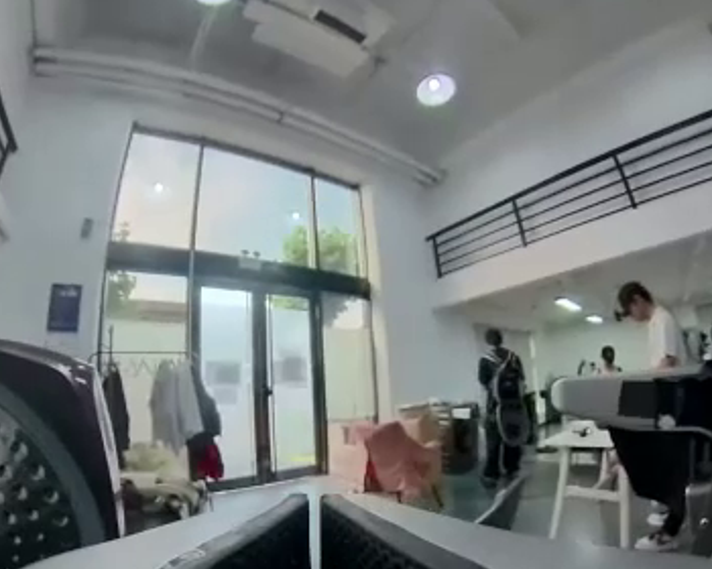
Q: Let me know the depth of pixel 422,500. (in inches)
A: 94.9
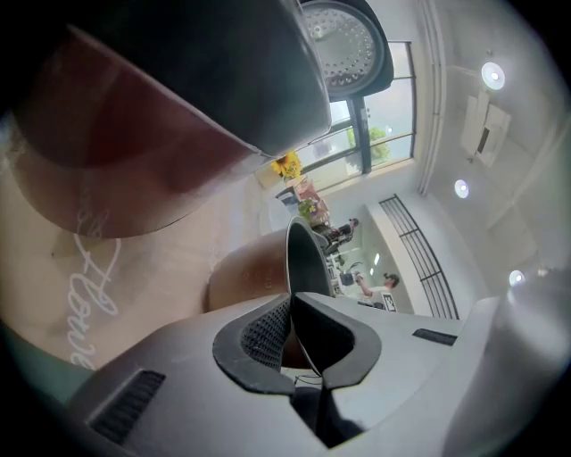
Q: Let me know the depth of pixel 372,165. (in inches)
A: 146.9
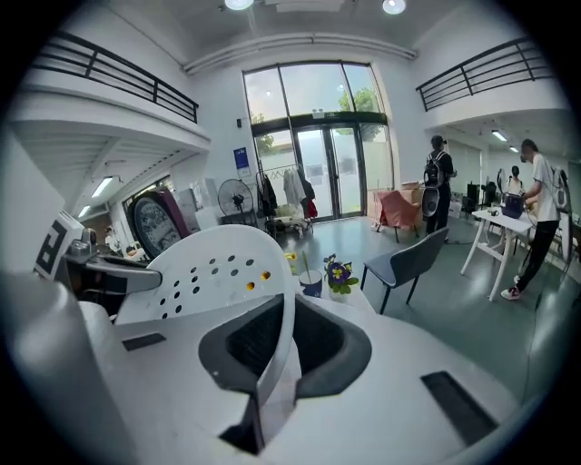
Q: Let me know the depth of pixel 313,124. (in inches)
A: 106.9
